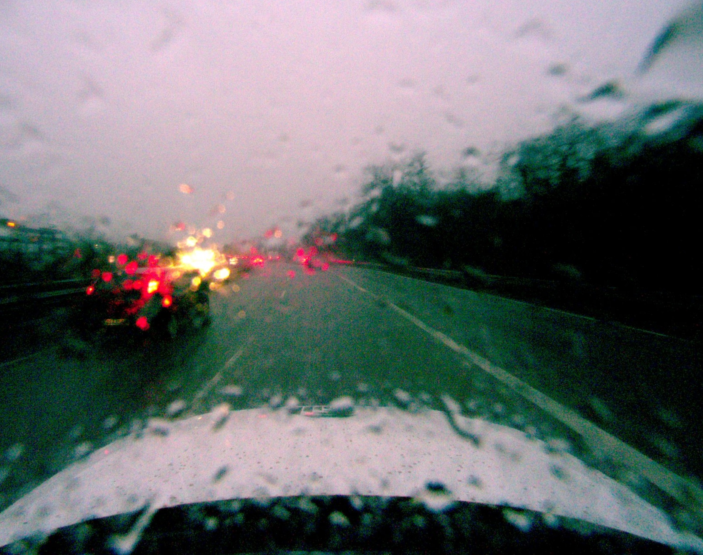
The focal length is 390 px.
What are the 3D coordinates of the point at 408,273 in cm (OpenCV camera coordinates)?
(472, -37, 3402)

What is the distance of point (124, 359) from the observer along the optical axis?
5705mm

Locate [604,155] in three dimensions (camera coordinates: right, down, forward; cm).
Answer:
(942, -456, 1540)

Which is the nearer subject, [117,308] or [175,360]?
[117,308]

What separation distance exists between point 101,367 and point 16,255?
34.5 m

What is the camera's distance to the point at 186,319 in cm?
827

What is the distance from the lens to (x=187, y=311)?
8265 millimetres

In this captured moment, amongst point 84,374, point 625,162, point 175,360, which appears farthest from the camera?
point 625,162

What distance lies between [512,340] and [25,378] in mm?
7816

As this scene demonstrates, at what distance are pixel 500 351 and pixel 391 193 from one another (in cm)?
5856

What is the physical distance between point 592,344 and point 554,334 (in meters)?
0.82

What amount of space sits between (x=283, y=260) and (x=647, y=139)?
63074 mm

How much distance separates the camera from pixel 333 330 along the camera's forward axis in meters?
8.26

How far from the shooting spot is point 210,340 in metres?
7.51

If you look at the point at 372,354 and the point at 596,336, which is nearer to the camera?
the point at 372,354

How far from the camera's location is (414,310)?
11.0m

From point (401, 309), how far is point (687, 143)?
9.77m

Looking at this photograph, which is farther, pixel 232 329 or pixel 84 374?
pixel 232 329

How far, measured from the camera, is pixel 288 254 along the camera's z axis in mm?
73075

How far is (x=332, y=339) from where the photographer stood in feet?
25.0

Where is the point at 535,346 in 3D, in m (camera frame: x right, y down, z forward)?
(3.05, 1.13, 6.96)

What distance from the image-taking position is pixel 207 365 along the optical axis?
18.8 feet

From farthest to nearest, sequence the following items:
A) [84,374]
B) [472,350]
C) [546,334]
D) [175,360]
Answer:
[546,334] > [472,350] > [175,360] > [84,374]
